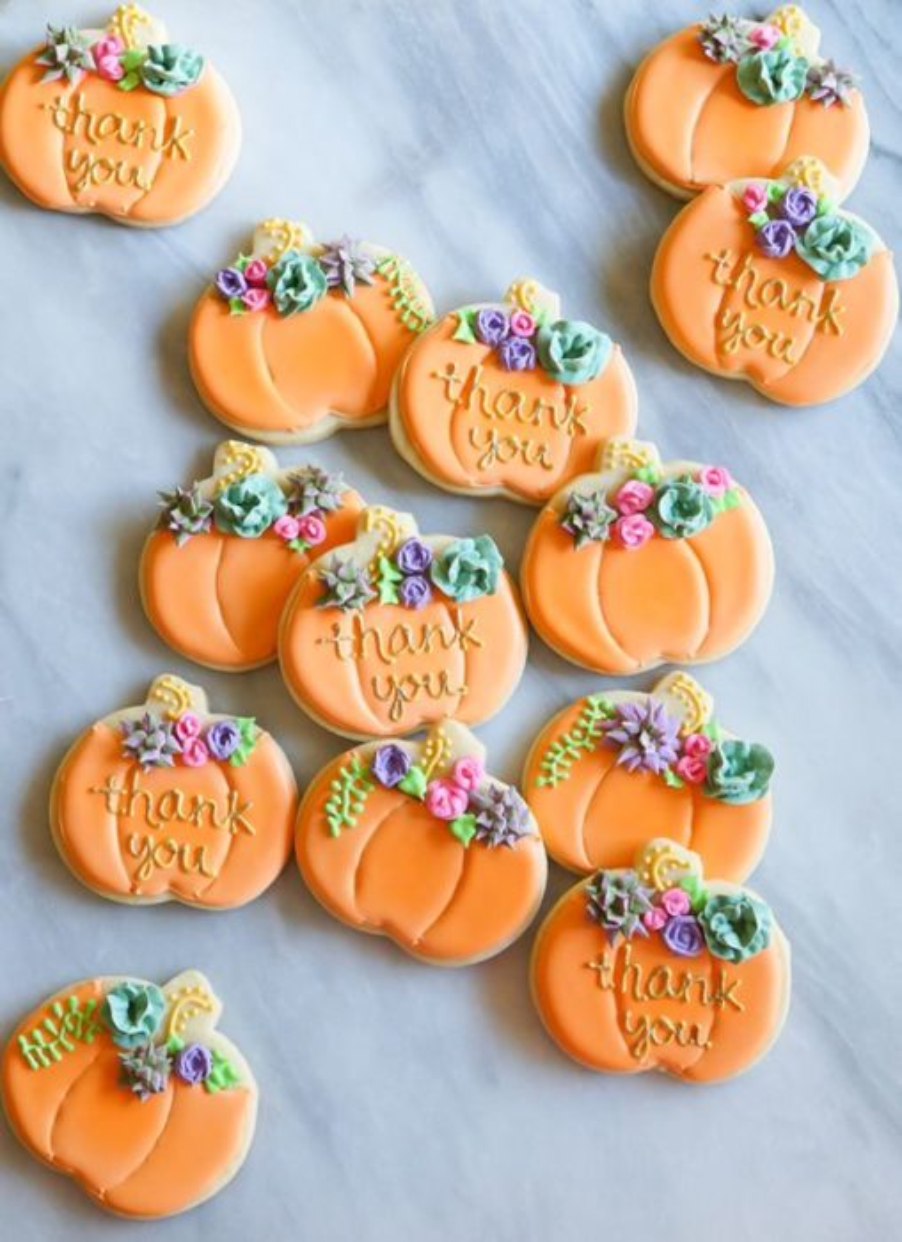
Prompt: Would a 1 centimeter slot accommodate the teal icing flower at (572, 350) widthwise?
Response: no

Prompt: How wide does the hand have to open to take the pumpkin-shaped cookie at (663, 971), in centimeters? A rough figure will do. Number only.
Response: 9

Prompt: Say the depth of the icing flower cluster at (679, 916). Report lengths in centimeters. A rough figure will do. Number only.
Response: 78

Prompt: How long do you think the icing flower cluster at (679, 916) is, in centimeters? A rough figure will do. Number only.
Response: 6

